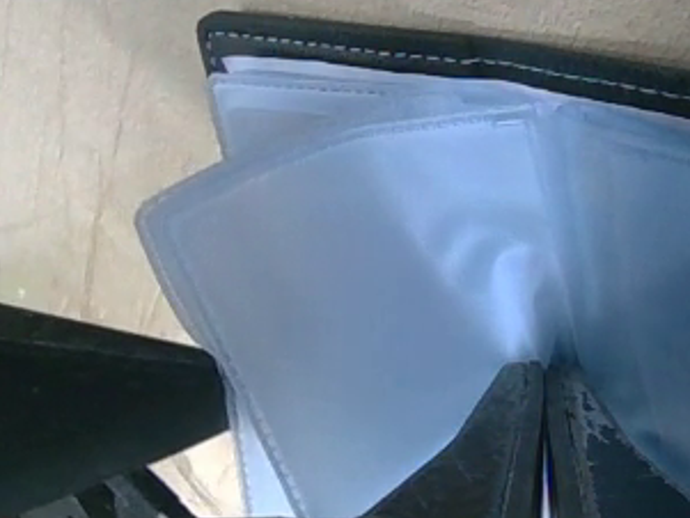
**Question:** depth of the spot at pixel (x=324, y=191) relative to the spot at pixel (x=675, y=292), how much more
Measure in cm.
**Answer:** 3.2

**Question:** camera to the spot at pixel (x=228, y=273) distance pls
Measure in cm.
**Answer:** 16.0

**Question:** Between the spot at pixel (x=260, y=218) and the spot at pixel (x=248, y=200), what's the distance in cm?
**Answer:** 0.3

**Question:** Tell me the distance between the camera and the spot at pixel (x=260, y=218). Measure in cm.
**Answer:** 15.4

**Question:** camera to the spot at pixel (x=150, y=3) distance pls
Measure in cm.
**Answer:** 19.2

